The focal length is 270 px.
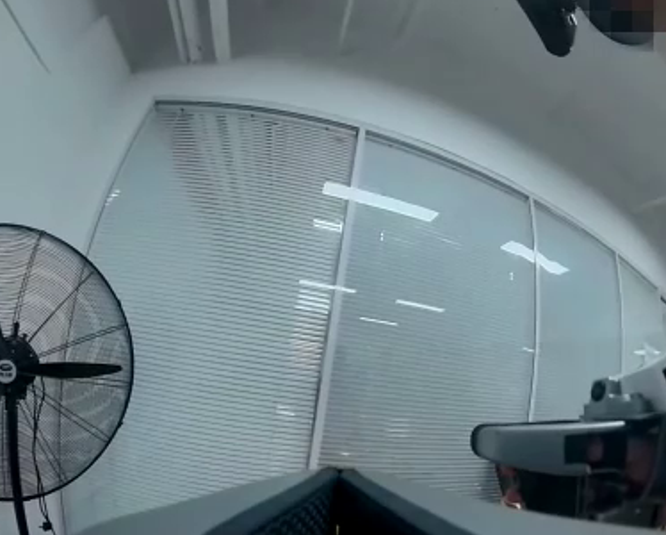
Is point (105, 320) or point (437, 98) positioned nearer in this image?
point (105, 320)

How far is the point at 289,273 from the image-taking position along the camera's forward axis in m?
1.059

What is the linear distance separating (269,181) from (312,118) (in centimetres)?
43.7

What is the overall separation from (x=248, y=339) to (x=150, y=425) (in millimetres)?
506

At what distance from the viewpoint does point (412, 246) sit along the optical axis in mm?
1196

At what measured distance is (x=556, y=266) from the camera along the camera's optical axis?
1361 millimetres

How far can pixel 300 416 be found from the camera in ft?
2.883

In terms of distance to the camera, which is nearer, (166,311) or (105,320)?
(105,320)

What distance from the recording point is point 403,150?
54.76 inches

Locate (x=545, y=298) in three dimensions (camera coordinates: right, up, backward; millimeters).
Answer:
(1173, -110, -1266)

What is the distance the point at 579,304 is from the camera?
1319 millimetres

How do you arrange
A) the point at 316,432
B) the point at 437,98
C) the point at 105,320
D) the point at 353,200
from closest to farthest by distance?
1. the point at 105,320
2. the point at 316,432
3. the point at 353,200
4. the point at 437,98

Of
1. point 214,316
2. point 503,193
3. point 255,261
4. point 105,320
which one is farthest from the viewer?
point 503,193

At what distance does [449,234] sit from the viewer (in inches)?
49.63

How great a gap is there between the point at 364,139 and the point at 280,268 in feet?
2.604

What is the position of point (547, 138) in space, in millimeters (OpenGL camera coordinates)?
(1631, 1107, -1786)

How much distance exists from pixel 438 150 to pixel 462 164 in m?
0.151

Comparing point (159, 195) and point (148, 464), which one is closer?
point (148, 464)

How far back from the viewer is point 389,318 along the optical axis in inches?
41.86

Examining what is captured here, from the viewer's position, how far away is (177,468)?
2.376 feet

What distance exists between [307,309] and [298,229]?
0.339 metres

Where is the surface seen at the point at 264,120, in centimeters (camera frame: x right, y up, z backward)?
(-32.9, 73.8, -130.5)

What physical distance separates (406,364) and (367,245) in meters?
0.525
